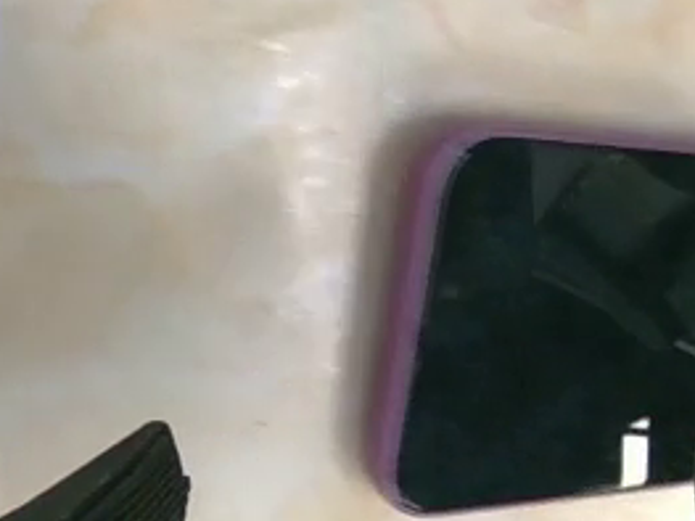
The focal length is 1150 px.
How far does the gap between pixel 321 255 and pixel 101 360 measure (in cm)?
3.9

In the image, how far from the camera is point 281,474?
20.1 cm

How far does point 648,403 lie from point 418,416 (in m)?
0.06

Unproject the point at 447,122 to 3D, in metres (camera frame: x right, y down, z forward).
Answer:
(0.018, -0.024, 0.197)

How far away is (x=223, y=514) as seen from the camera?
19.8 centimetres

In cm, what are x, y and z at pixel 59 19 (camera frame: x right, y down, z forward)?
(-4.0, -3.4, 16.5)

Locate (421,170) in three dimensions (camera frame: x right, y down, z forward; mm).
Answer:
(13, -15, 196)

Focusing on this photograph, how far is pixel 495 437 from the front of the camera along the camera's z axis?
0.21m

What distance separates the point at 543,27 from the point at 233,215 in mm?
64

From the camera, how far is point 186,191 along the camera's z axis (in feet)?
0.59

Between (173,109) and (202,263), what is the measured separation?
25 millimetres

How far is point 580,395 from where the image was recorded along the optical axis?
0.706ft

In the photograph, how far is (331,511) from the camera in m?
0.21

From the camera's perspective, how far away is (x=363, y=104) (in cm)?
19.0

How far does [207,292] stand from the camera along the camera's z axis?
0.610 ft

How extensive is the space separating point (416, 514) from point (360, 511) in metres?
0.01

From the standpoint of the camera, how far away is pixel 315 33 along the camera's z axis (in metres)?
0.18
